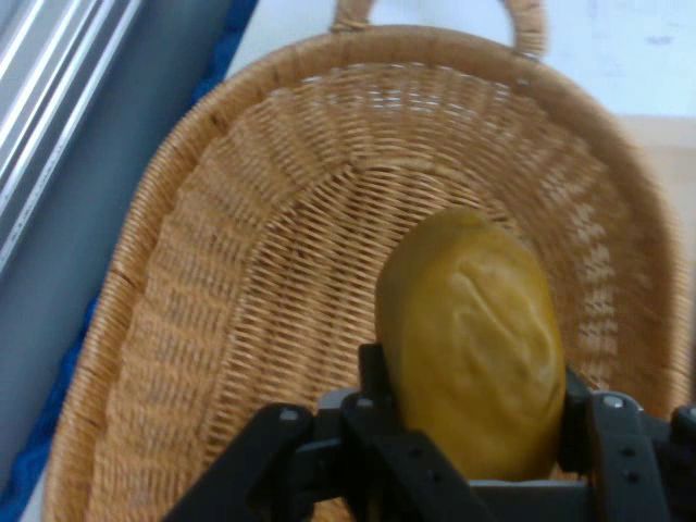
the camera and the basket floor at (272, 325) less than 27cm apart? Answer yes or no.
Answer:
no
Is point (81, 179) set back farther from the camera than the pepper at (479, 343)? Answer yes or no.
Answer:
yes
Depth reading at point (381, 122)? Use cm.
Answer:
about 39.9cm
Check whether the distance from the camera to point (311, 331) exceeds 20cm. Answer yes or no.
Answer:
yes
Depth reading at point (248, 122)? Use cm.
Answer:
about 37.5cm
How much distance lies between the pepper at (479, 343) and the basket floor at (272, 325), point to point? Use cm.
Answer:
about 25.6cm
